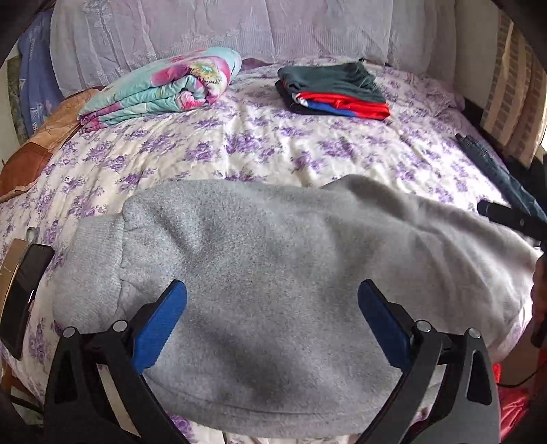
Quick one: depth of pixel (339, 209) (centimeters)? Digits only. 17.9
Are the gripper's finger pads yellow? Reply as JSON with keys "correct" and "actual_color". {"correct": false, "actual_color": "blue"}
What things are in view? Grey garment, floral sheet, folded quilt, stacked clothes, gripper fingers
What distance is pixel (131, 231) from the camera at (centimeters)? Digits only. 11.4
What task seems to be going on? A grey garment is being handled, probably to fold it.
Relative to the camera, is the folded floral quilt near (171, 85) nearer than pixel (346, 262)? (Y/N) N.
